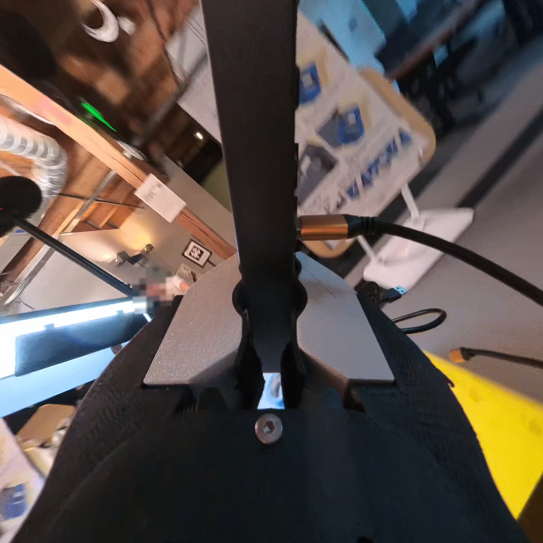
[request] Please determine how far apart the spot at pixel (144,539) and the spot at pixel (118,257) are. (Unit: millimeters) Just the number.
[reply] 5758
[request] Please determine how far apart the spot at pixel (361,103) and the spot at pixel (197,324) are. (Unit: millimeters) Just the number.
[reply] 550
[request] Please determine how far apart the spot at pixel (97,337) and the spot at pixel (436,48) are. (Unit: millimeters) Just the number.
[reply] 3628
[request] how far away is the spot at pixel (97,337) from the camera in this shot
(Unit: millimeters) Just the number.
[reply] 456
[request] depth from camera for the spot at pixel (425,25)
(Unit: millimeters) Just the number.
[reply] 3420
